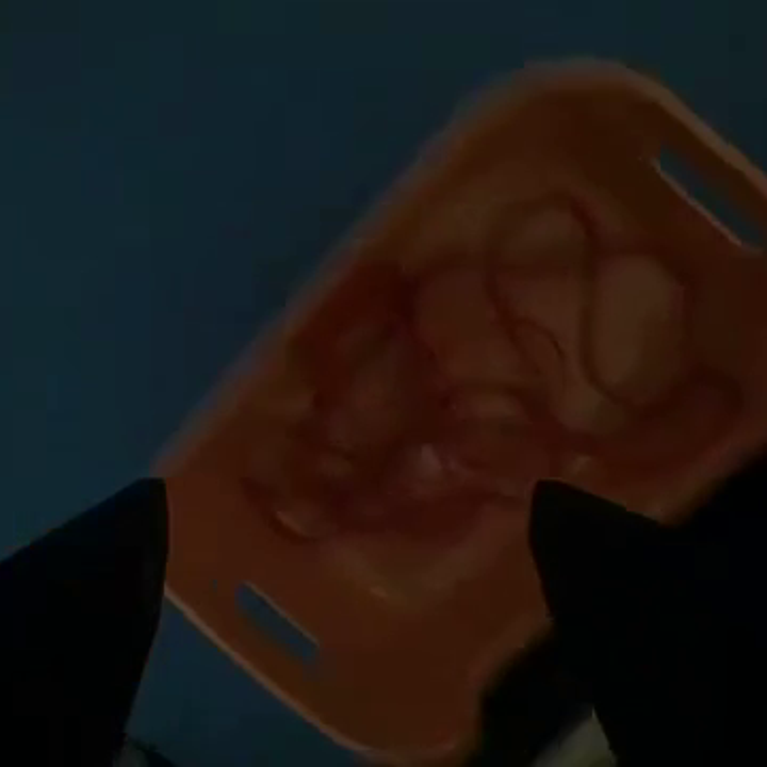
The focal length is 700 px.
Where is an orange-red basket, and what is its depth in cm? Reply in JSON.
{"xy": [712, 405], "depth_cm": 17.3}
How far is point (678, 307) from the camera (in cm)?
18.3
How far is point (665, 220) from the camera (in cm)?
16.7
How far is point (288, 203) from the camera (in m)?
0.20
